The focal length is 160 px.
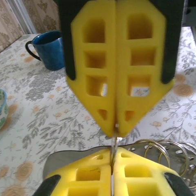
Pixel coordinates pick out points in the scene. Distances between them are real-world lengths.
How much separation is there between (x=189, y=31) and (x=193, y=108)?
13.29 inches

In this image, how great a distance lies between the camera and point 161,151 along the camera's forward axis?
0.225 metres

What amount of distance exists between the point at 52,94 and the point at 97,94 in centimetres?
33.0

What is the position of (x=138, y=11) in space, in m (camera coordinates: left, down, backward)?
(-0.016, -0.034, -0.061)

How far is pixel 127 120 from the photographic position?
75 millimetres

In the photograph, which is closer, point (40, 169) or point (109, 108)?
point (109, 108)

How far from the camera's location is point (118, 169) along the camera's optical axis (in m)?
0.067

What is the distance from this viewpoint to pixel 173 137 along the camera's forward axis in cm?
25.6

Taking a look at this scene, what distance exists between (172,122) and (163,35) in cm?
24.9

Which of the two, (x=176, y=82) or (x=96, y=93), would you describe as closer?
(x=96, y=93)

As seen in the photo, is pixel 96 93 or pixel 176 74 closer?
pixel 96 93

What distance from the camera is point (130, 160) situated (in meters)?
0.074

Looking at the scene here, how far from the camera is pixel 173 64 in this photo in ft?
0.203

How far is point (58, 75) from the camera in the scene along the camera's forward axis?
455 mm

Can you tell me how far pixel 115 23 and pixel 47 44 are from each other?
15.34 inches

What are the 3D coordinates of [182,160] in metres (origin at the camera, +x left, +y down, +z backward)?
(-0.120, 0.090, -0.219)

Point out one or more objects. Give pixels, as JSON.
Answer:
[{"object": "keyring", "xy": [114, 142]}]

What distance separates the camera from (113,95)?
0.073m
